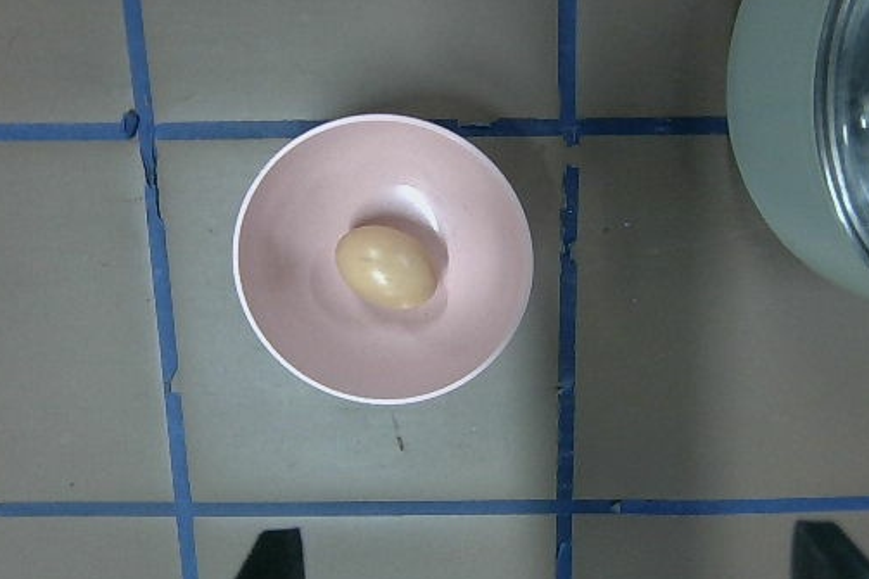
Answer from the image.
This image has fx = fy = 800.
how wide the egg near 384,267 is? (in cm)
about 5.2 centimetres
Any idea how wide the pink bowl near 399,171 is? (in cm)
about 14.8 centimetres
